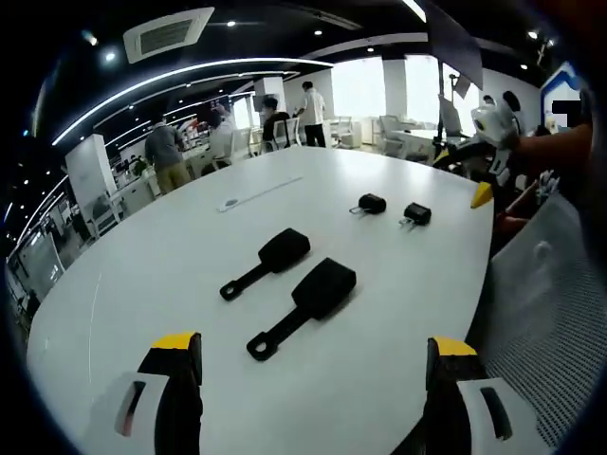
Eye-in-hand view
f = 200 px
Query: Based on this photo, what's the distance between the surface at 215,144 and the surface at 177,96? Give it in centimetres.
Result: 454 cm.
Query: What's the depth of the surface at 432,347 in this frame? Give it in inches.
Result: 3 in.
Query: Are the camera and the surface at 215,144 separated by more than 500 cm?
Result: No.
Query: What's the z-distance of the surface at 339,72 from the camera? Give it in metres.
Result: 3.67 m.
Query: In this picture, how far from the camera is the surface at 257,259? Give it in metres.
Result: 0.34 m.
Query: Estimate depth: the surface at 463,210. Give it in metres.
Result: 0.40 m.
